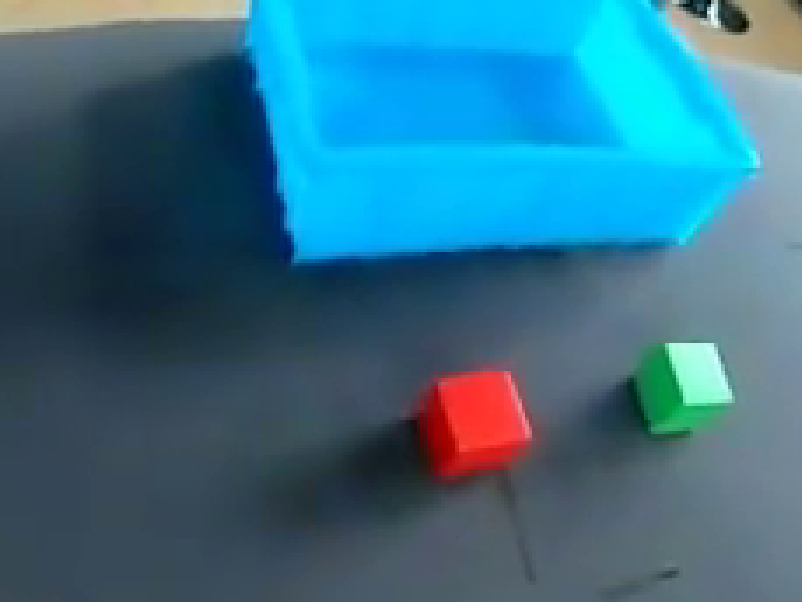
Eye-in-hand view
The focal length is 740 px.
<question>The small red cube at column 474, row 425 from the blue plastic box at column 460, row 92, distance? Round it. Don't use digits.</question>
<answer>Twenty-two centimetres</answer>
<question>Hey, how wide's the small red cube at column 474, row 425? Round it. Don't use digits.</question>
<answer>Four centimetres</answer>
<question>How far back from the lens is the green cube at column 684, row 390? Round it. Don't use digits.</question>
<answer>Twenty-nine centimetres</answer>
